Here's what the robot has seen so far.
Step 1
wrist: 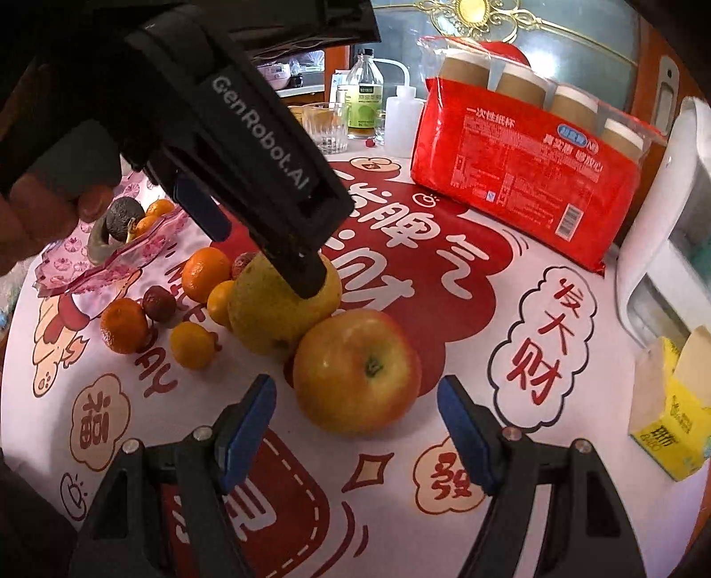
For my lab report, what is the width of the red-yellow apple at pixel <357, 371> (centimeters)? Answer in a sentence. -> The real-world width of the red-yellow apple at pixel <357, 371> is close to 6.2 cm.
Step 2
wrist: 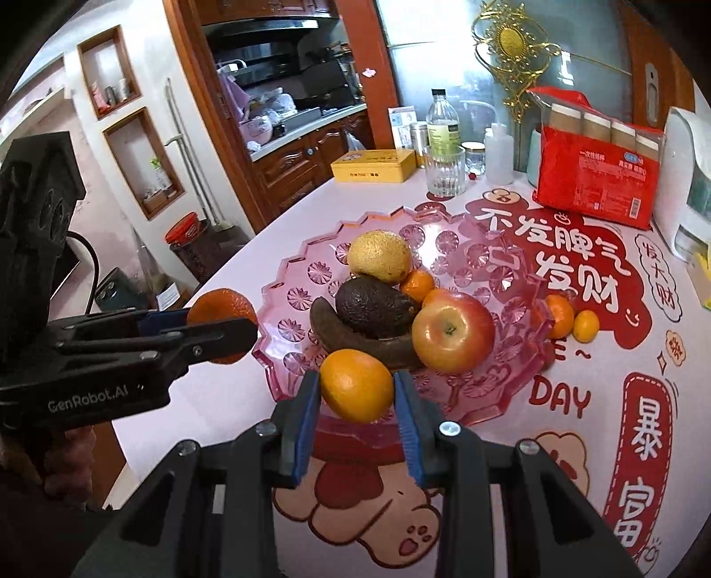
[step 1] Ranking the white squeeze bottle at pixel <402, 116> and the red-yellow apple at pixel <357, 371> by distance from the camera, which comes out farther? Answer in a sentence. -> Of the white squeeze bottle at pixel <402, 116> and the red-yellow apple at pixel <357, 371>, the camera is farther from the white squeeze bottle.
